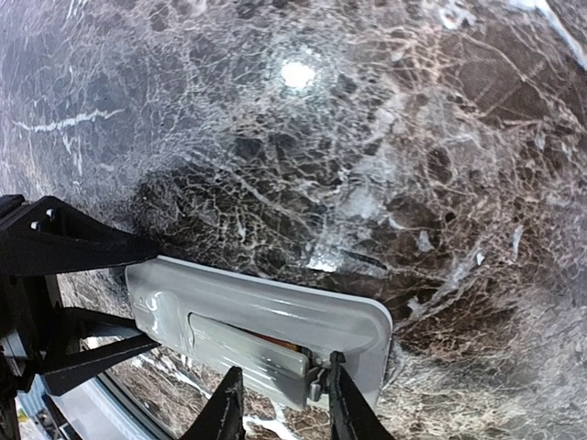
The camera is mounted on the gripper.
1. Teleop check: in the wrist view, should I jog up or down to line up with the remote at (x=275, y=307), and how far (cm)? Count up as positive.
1.6
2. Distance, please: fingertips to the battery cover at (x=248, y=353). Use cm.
1.8
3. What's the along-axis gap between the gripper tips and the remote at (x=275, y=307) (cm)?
1.9
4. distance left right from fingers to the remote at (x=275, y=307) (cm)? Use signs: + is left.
0.4
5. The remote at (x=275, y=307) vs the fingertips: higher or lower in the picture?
higher
